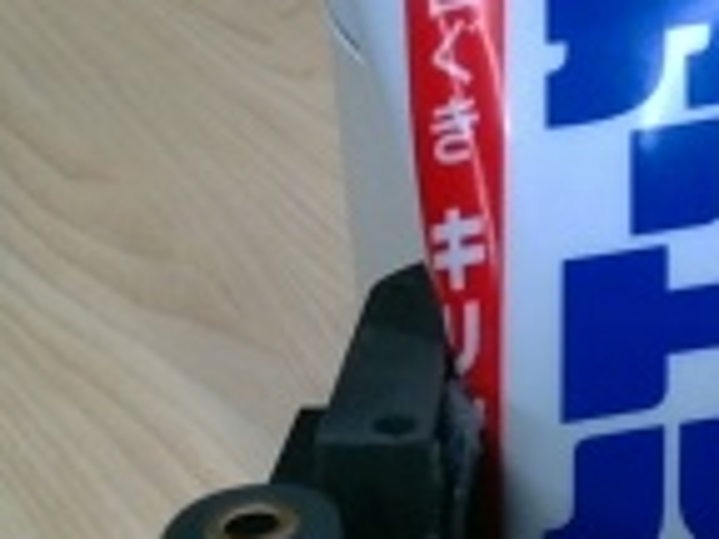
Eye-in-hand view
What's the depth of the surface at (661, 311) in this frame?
7.7 centimeters.
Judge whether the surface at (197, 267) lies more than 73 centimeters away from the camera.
No.
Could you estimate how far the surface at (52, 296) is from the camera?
37.6 centimeters.
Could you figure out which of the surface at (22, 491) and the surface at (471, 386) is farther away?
The surface at (22, 491).
